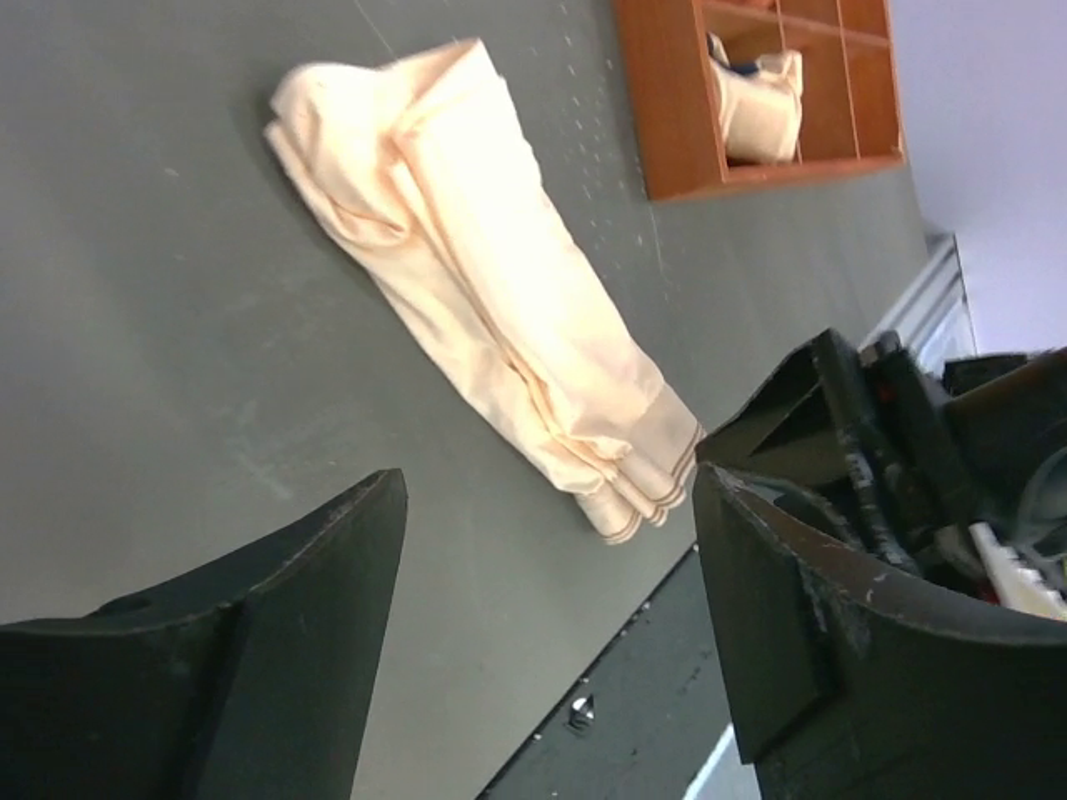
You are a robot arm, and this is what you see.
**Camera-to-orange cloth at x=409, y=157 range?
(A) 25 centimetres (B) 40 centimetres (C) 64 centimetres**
A

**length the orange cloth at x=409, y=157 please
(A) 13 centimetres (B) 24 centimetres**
B

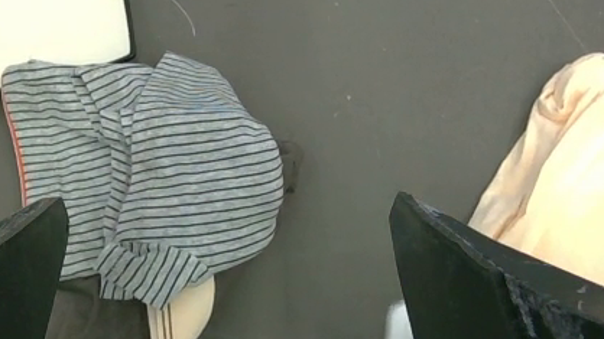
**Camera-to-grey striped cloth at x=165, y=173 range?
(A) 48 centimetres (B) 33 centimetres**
B

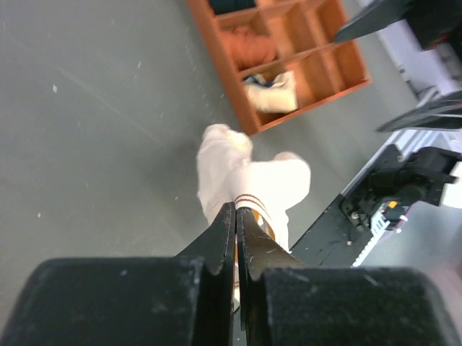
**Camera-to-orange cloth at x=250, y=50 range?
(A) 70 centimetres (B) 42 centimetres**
B

